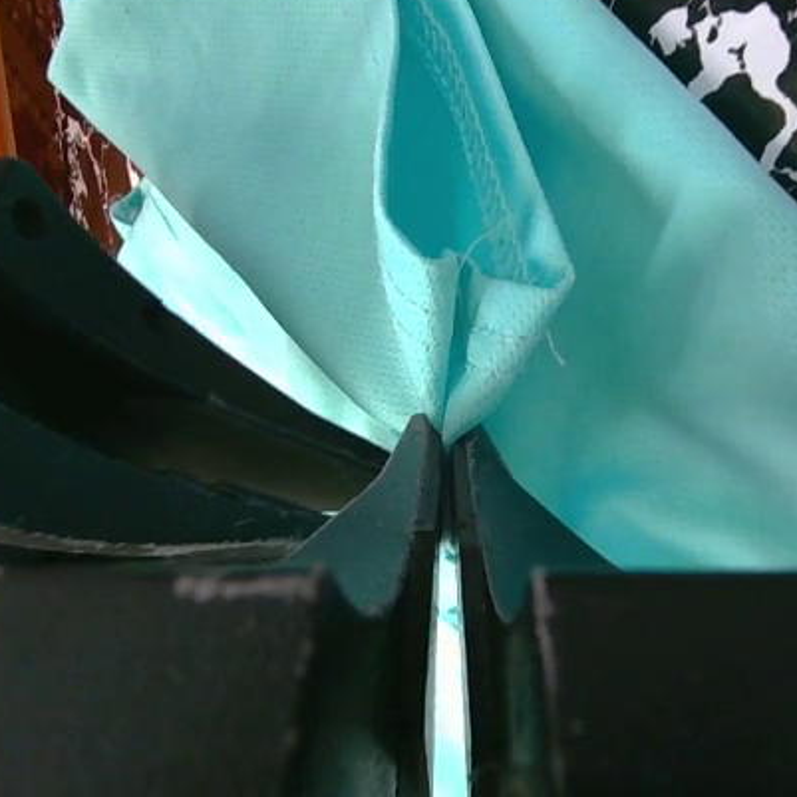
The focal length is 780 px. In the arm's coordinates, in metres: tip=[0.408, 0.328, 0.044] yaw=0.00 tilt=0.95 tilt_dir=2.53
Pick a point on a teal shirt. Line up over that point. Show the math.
Teal shirt: at (750, 378)
Going straight down, the gripper lands at: (504, 405)
Error right in the picture ≈ 0.046 m
Error up in the picture ≈ 0.019 m
Picture right, in the arm's axes = (cos(yaw), sin(yaw)) = (cos(0.00), sin(0.00)) = (1.000, 0.000)
Picture up, in the arm's axes = (-sin(yaw), cos(yaw)) = (0.000, 1.000)
Move = error right · picture right + error up · picture up = 0.046 · (1.000, 0.000) + 0.019 · (0.000, 1.000) = (0.046, 0.019) m
New position = tip + move = (0.408, 0.328) + (0.046, 0.019) = (0.454, 0.347) m
Distance to move = √(0.046² + 0.019²) = 0.050 m
Lined up before moving (within 0.02 m)? 0.050 ≥ 0.02, so no
